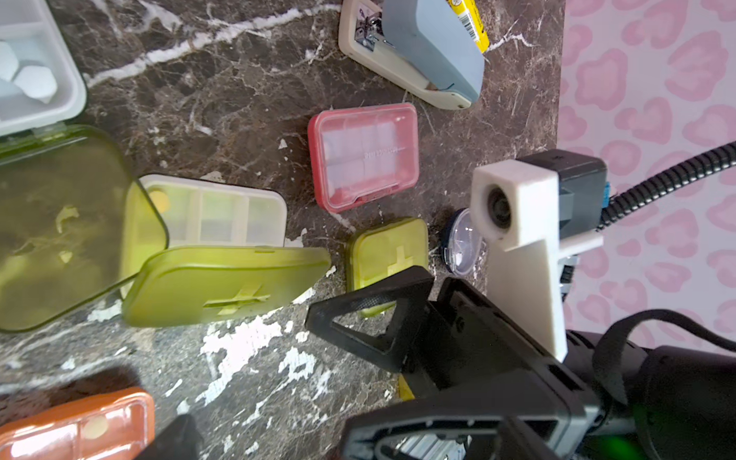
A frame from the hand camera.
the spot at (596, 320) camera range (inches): 29.7
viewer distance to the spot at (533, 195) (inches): 5.7
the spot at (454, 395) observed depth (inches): 5.5
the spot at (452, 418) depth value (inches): 5.2
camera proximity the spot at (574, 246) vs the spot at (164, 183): spot at (574, 246)
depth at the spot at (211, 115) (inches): 8.0
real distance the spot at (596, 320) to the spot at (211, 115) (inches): 32.4
